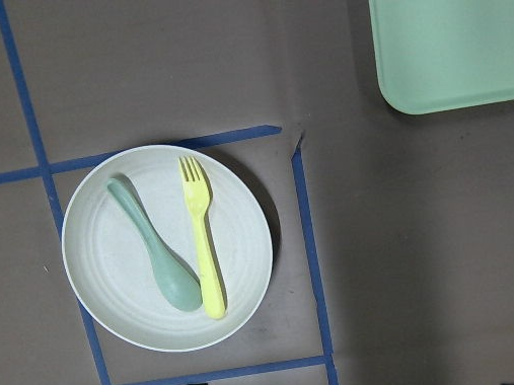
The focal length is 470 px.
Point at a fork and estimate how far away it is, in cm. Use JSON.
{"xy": [195, 184], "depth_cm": 44.6}
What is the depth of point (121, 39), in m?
0.427
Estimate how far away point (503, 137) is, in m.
0.444
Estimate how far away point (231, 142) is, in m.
0.450
